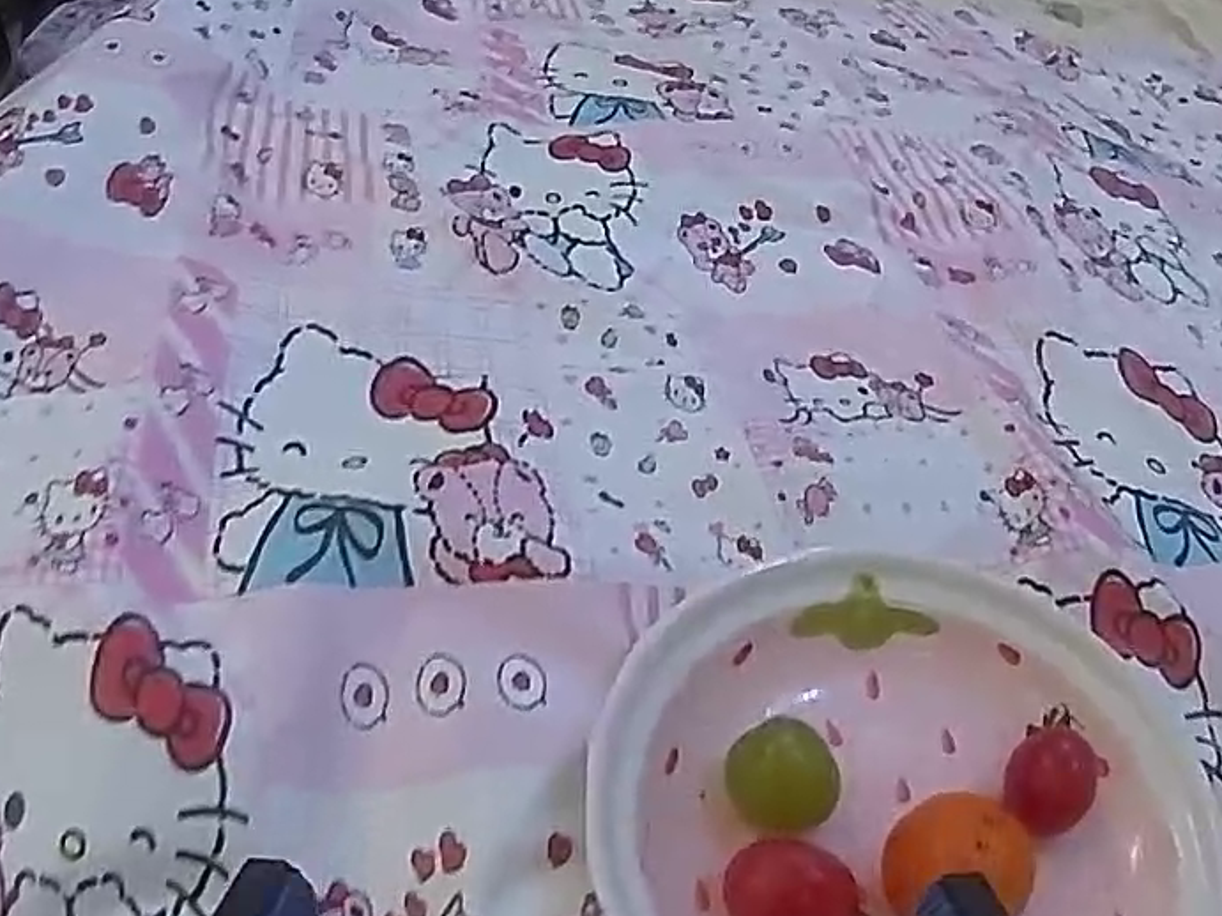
(1) Verify: width of the green grape > 5 centimetres? Yes or no?
Solution: No
(2) Estimate depth: the small red tomato at <784, 888>. (Unit: cm) Roughly is fine. Reply in plain English.
Solution: 27 centimetres or so.
